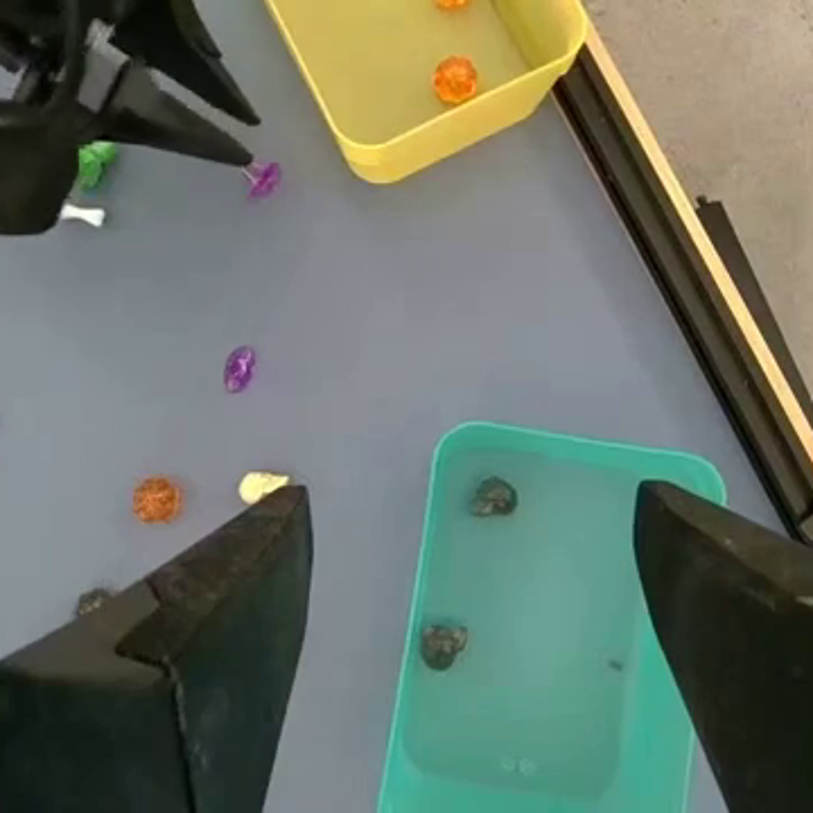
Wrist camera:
Tell me whether the jaws would still fall short of the yellow tray at pixel (x=371, y=46) once pushed 0.24 metres along their axis. Format: JSON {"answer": true}
What's the left-right, up-down, front-back correction to get the jaws on the teal rectangular tray at pixel (x=543, y=730), in m? Format: JSON Use signs: + is right and down and forward. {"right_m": 0.061, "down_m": 0.226, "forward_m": 0.191}
How far do I need to slide sideways to line up with the small purple trinket at pixel (x=240, y=360), in m? Format: JSON Count right as positive. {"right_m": -0.094}
Estimate how far the yellow tray at pixel (x=371, y=46) sits to the left or right of the gripper tips. In m, please. Format: JSON Positive means right. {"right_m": -0.027}
remaining TCP advance to the small purple trinket at pixel (x=240, y=360), in m? Format: JSON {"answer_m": 0.271}
